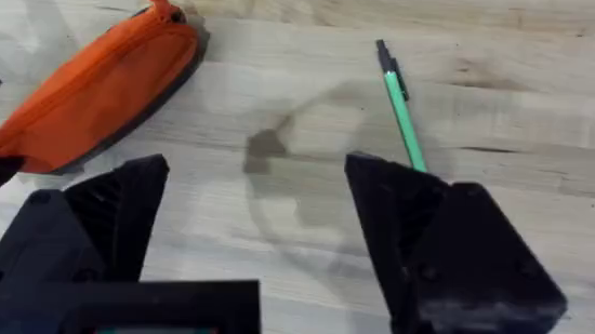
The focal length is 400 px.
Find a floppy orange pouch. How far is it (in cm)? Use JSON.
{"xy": [110, 87], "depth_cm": 35.1}
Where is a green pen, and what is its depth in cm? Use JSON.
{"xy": [396, 89], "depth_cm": 37.8}
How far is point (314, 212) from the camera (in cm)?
40.3
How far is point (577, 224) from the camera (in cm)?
37.0
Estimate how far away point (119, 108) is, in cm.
37.5
